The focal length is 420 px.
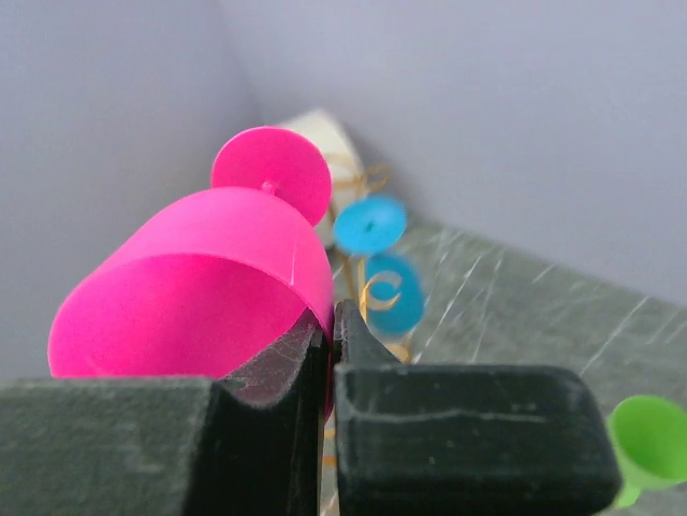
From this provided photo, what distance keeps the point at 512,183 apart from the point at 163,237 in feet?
2.185

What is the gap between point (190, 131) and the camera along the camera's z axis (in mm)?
810

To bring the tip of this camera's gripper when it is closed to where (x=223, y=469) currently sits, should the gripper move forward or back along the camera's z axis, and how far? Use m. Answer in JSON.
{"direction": "back", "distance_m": 0.112}

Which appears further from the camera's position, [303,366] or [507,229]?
[507,229]

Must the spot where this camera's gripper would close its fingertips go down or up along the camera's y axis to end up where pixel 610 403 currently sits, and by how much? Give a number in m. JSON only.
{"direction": "down", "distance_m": 0.195}

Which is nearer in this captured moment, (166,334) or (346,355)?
(346,355)

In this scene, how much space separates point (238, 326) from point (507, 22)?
516 mm

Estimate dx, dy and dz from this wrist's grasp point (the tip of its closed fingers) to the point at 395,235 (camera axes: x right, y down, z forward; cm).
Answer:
(4.6, -3.6, 26.8)

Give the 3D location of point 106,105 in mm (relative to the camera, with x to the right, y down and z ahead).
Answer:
(-393, -239, 671)

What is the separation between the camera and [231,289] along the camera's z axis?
0.172m

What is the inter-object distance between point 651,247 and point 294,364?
2.325 ft

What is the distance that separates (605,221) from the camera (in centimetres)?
63.6

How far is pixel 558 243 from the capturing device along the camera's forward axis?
724 millimetres

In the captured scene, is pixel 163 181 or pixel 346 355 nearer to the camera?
pixel 346 355

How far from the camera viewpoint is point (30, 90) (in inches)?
22.98

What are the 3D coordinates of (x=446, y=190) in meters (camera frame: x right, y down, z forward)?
(0.177, -0.120, 0.790)

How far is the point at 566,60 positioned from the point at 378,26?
0.873ft

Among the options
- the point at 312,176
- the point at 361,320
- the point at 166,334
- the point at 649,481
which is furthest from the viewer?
the point at 649,481

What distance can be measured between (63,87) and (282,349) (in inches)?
27.99

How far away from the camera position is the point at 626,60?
464mm

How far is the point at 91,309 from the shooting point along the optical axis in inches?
4.98

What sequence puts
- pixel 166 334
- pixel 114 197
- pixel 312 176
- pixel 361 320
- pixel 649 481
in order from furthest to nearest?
pixel 114 197 > pixel 649 481 > pixel 312 176 > pixel 166 334 > pixel 361 320

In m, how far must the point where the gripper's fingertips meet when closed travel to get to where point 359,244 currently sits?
0.273

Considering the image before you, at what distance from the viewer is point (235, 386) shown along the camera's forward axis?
0.074 metres

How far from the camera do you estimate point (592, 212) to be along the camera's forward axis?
640mm

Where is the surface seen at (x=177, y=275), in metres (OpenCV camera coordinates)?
(-0.066, 0.008, 0.159)

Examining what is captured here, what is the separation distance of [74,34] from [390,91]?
1.559 feet
